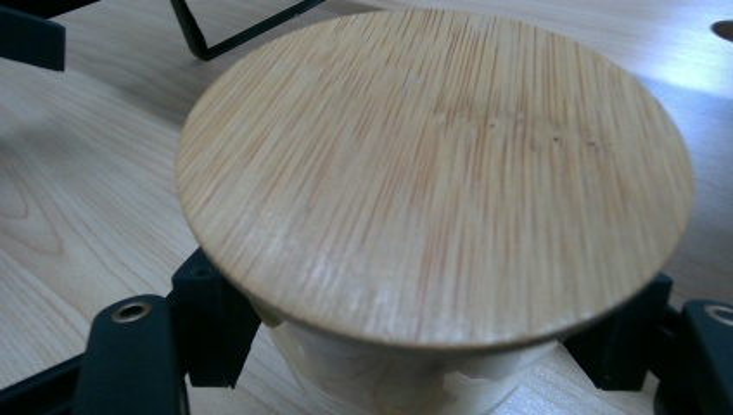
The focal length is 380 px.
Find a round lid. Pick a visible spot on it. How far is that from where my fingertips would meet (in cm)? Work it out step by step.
Where the fingertips would meet: at (396, 229), depth ≈ 11.2 cm
Round lid: at (433, 165), depth ≈ 6.1 cm
Ahead = object depth − fingertip depth = 6.1 − 11.2 = -5.1 cm
Right of the fingertips ≈ 0.2 cm
Down from the fingertips ≈ -1.3 cm
Total distance = √(ahead² + right² + down²) = √((-5.1)² + 0.2² + (-1.3)²) = 5.3 cm
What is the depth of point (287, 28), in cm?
33.2
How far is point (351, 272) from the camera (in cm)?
4.9
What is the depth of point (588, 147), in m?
0.062
